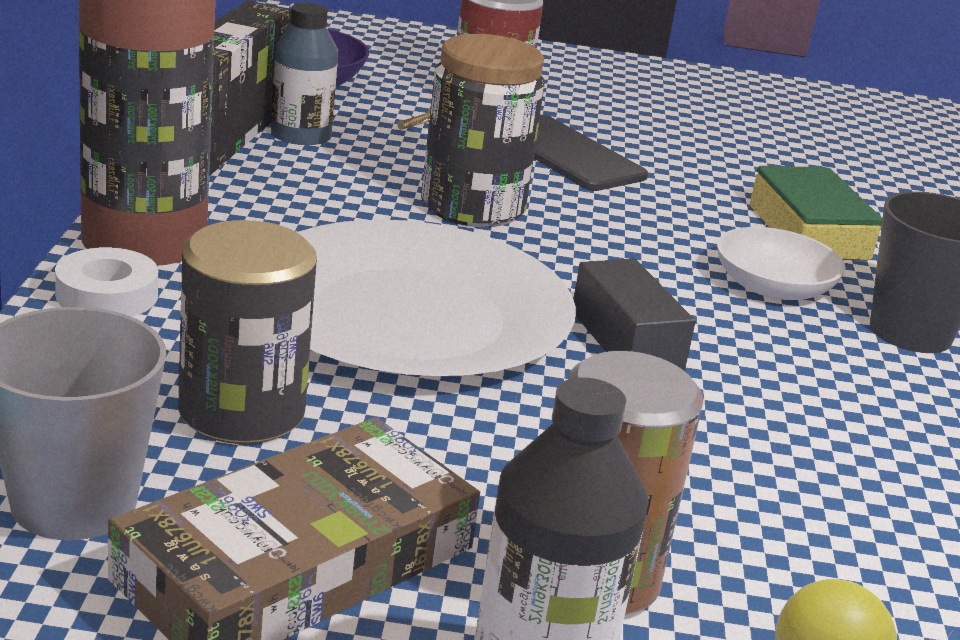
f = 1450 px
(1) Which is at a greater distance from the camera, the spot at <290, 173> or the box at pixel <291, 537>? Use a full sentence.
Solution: Seen from the camera, of the spot at <290, 173> and the box at pixel <291, 537> the further one is the spot at <290, 173>.
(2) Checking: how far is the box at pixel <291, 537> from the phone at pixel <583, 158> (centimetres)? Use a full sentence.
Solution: A straight line from the box at pixel <291, 537> to the phone at pixel <583, 158> would be 63.7 cm long.
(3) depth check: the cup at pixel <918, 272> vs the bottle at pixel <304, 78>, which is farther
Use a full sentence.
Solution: Of the two, the cup at pixel <918, 272> and the bottle at pixel <304, 78>, the farther is the bottle.
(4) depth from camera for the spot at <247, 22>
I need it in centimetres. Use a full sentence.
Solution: Along the camera's viewing axis, the spot at <247, 22> is 120.3 cm out.
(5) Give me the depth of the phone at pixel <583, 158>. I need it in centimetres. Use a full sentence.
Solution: Along the camera's viewing axis, the phone at pixel <583, 158> is 125.8 cm out.
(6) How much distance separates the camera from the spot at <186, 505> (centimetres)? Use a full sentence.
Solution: The camera's distance to the spot at <186, 505> comes out to 71.0 cm.
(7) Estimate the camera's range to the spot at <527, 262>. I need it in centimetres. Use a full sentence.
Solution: The spot at <527, 262> sits 104.0 cm from the camera.
